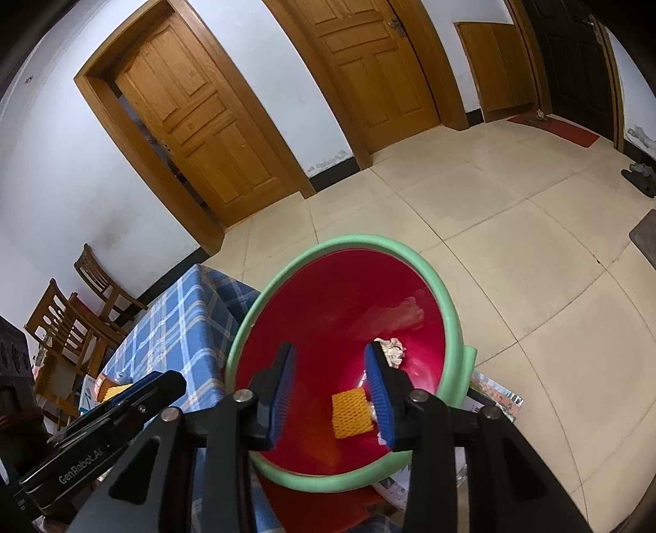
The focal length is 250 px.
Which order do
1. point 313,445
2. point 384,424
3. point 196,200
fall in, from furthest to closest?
point 196,200 > point 313,445 > point 384,424

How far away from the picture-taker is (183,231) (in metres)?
1.701

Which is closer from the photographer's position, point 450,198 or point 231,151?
point 450,198

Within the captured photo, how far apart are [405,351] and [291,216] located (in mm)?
1431

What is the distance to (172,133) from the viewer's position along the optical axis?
4.638 feet

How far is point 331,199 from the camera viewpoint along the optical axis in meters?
1.541

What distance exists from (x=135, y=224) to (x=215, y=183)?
749mm

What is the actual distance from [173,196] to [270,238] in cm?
85.2

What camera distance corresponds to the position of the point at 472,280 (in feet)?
2.468

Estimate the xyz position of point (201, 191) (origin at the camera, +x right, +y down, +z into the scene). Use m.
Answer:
(-1.067, -0.781, 1.811)

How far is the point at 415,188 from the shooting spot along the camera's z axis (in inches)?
48.22

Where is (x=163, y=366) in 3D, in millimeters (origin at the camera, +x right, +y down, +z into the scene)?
(-218, 108, 268)

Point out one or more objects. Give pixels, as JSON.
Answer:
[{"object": "yellow foam net", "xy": [353, 414]}, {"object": "crumpled paper wad", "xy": [392, 351]}]

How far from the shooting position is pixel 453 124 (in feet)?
4.965

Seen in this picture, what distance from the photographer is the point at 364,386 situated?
403 mm

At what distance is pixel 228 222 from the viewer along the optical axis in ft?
6.664

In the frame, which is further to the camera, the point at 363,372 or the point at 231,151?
the point at 231,151

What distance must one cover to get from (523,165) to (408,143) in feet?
3.072
